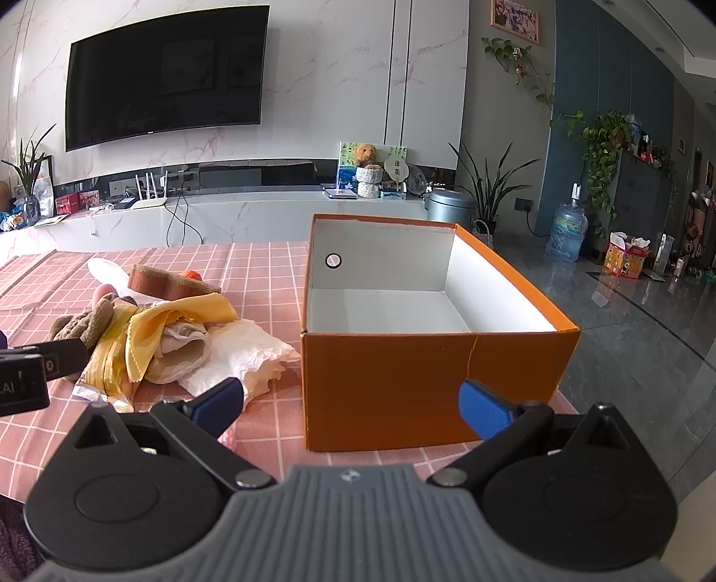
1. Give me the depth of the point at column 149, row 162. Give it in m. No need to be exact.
around 1.52 m
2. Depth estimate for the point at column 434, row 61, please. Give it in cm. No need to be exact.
around 155 cm
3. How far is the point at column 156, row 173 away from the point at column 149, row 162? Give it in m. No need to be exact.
around 0.09 m
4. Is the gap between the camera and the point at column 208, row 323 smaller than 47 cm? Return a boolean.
true
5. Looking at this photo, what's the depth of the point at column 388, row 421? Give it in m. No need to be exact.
around 0.24 m
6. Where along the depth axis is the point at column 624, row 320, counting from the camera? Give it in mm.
around 1353 mm
